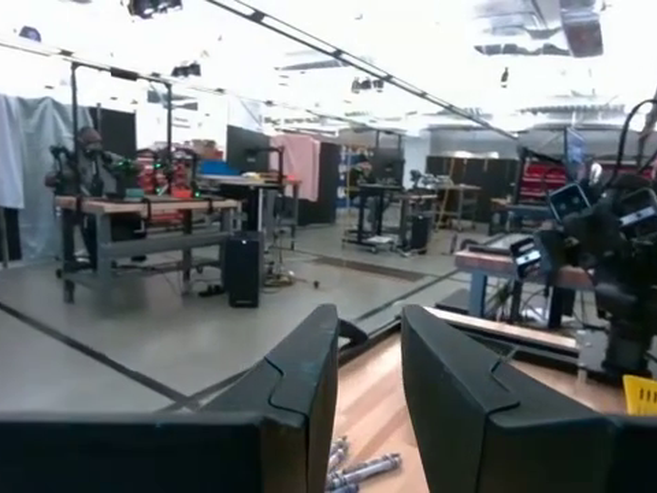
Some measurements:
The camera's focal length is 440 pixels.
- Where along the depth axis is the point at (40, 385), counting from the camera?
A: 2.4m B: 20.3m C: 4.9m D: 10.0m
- A
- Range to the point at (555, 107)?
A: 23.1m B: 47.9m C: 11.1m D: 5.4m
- D
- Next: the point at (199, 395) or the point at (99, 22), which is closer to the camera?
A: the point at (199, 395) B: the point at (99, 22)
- A
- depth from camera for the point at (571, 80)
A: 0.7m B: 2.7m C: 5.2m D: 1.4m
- C
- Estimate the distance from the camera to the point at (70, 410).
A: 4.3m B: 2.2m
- B
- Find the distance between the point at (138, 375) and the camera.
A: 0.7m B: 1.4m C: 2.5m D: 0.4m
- C
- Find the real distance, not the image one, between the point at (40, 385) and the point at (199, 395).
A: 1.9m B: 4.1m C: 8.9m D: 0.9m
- D
